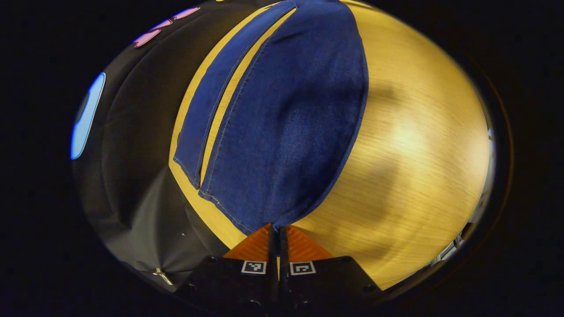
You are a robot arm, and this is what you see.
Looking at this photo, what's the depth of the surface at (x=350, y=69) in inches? 3.6
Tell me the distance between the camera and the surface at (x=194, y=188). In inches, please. 11.1
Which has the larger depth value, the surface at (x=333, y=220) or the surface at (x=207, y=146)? surface at (x=207, y=146)
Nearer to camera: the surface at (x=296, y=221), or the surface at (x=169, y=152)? surface at (x=296, y=221)
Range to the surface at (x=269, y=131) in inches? 5.8
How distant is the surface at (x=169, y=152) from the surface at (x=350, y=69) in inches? 25.5
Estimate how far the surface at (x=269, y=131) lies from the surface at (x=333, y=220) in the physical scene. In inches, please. 4.8
